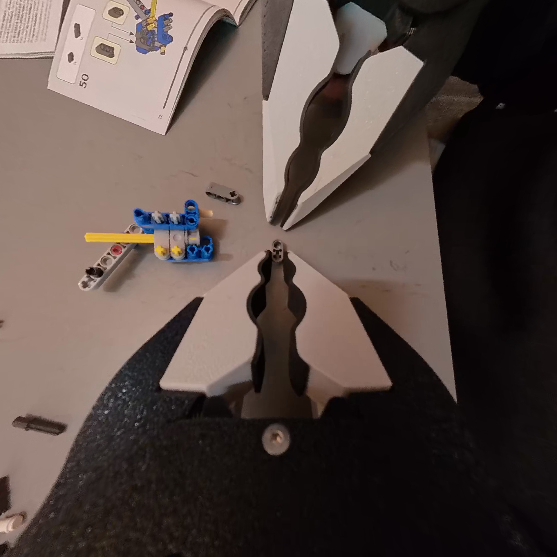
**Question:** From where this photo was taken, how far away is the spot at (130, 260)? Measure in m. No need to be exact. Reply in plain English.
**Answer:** In this image, the depth of the spot at (130, 260) is roughly 0.15 m.

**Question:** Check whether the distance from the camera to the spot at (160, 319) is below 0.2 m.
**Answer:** yes

